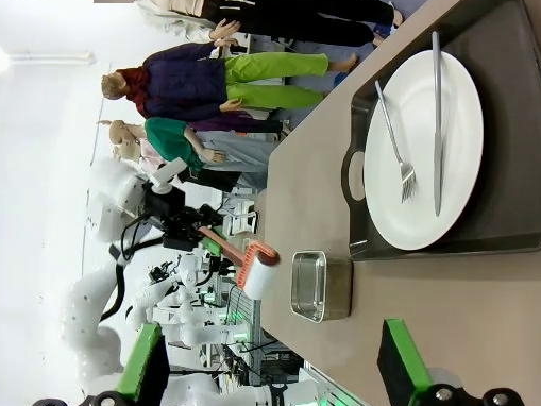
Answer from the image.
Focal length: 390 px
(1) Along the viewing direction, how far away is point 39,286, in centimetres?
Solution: ~379.0 cm.
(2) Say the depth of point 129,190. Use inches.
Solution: ~27.4 in.
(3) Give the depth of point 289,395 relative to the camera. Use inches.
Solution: ~41.5 in.
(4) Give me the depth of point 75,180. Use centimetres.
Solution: ~406.2 cm.
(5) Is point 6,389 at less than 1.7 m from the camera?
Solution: No.
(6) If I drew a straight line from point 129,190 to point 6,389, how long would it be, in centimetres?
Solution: ~458.1 cm.
